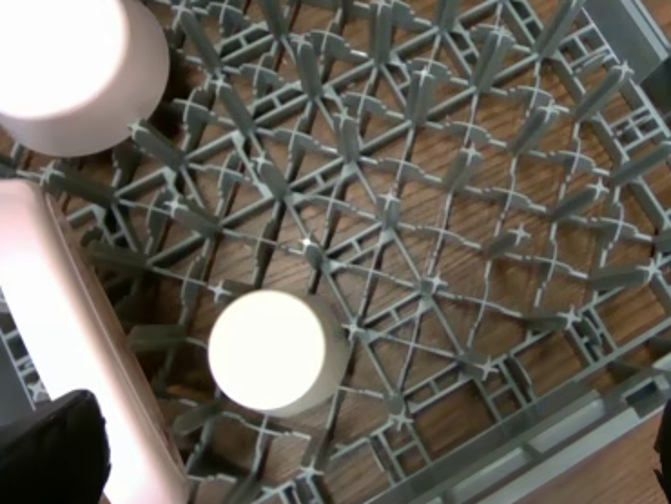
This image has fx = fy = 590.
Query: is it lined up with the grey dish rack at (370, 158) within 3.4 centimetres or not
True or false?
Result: False.
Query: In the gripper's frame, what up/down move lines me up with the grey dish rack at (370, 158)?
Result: 6.5 centimetres down.
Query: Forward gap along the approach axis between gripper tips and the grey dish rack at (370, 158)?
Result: About 31.7 centimetres.
